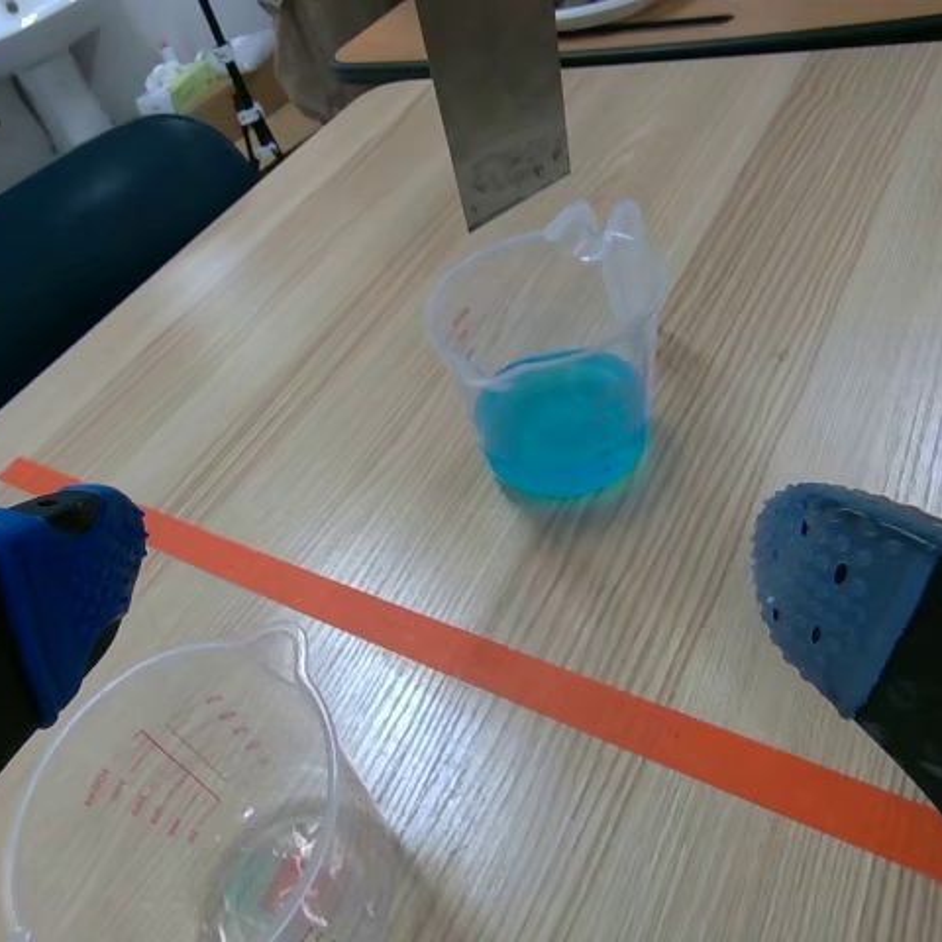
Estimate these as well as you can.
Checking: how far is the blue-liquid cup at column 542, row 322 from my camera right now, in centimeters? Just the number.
35.9
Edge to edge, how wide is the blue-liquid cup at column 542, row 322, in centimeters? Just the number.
7.5
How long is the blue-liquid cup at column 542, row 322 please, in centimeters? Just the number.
11.2
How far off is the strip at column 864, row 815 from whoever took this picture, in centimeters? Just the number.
22.4
